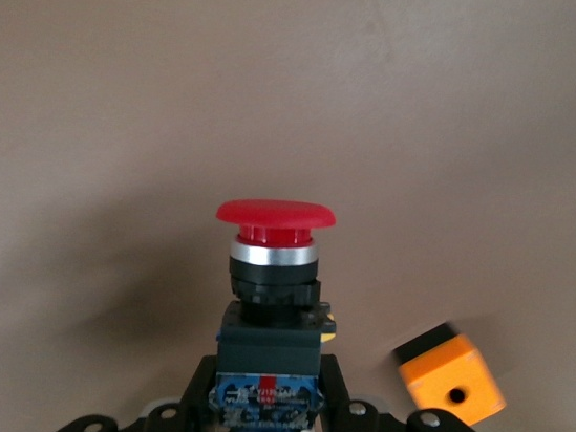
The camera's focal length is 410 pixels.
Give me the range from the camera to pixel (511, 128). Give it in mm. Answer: 401
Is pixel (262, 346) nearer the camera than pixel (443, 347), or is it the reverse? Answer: pixel (262, 346)
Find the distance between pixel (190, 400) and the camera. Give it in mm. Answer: 124
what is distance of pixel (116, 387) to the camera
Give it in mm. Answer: 453
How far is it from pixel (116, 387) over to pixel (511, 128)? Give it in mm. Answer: 505
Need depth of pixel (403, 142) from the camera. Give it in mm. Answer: 402
